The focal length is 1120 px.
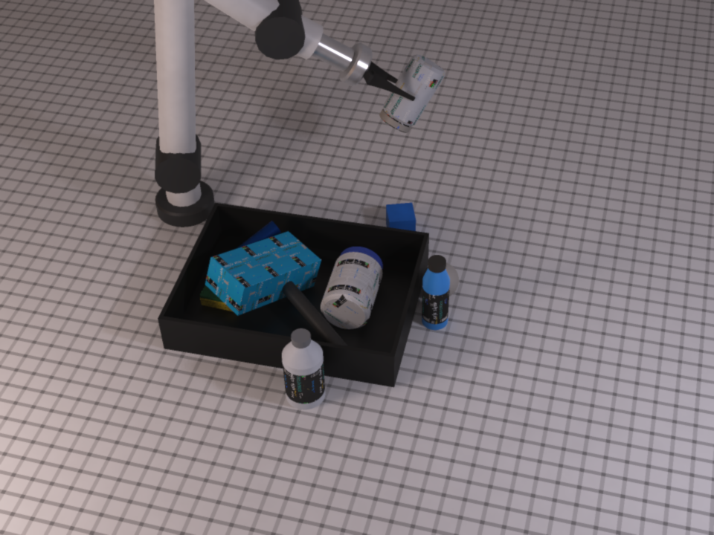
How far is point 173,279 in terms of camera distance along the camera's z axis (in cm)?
203.0

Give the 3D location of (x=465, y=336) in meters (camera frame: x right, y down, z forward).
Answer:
(0.186, 0.119, 1.915)

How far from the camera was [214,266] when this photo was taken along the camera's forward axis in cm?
190.0

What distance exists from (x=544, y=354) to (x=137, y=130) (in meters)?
1.00

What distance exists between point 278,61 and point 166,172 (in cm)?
59.1

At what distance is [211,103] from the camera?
2.42 meters

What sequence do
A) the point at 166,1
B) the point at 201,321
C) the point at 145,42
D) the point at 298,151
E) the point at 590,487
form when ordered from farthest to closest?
the point at 145,42
the point at 298,151
the point at 201,321
the point at 166,1
the point at 590,487

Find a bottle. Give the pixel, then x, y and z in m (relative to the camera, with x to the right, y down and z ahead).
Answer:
[436, 293], at (0.132, 0.044, 1.866)

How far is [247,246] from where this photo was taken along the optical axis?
6.393ft

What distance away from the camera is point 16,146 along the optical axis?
2.32 metres

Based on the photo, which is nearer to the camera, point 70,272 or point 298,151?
point 70,272

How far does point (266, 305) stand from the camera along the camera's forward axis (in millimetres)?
1974

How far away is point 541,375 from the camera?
6.069 feet

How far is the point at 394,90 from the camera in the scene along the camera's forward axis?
6.502 feet

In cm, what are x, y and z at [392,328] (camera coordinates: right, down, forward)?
(6.1, 10.5, 192.8)

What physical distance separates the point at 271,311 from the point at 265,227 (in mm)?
154

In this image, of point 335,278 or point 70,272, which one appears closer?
point 335,278

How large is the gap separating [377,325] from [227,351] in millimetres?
262
